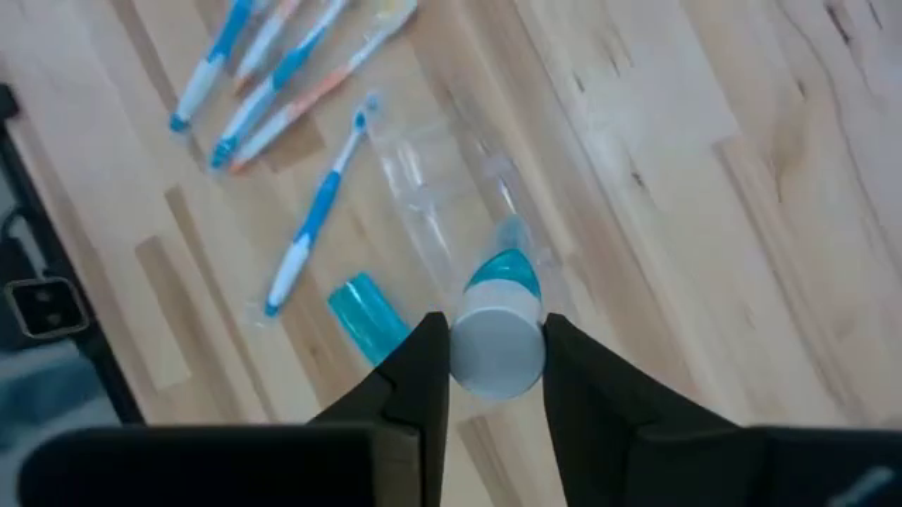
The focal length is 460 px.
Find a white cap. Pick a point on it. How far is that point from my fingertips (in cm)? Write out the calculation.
Where the fingertips would meet: pixel (495, 332), depth: about 10.9 cm
White cap: pixel (496, 331), depth: about 9.5 cm
Ahead = object depth - fingertip depth = 9.5 - 10.9 = -1.4 cm
Right of the fingertips: about -0.1 cm
Down from the fingertips: about -0.2 cm
Total distance = sqrt(ahead^2 + right^2 + down^2) = sqrt((-1.4)^2 + (-0.1)^2 + (-0.2)^2) = 1.4 cm
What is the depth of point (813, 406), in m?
0.305
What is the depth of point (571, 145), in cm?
31.4
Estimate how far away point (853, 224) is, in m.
0.297
